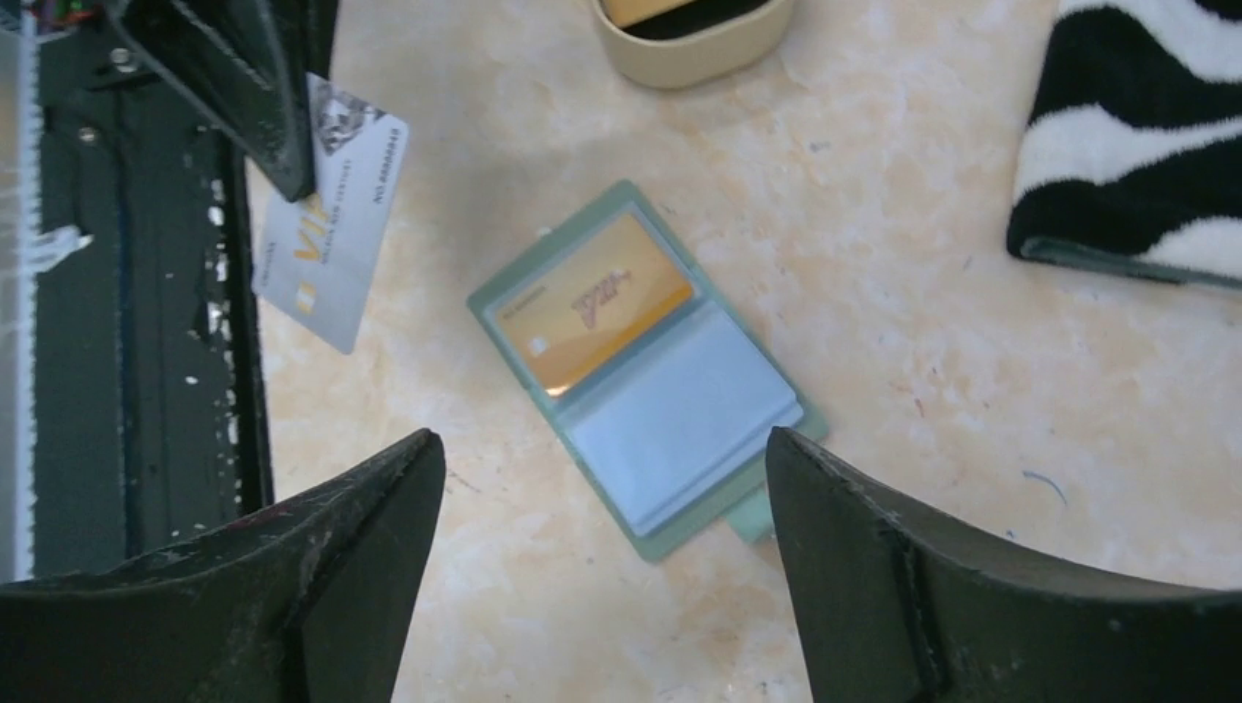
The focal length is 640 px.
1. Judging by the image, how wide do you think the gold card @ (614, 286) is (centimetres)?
5
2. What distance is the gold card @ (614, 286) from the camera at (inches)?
12
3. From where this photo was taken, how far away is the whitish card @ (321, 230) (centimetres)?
22
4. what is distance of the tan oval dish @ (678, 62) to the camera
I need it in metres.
0.31
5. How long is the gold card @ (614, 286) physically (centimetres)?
9
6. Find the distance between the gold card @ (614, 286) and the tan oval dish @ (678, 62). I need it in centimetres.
11
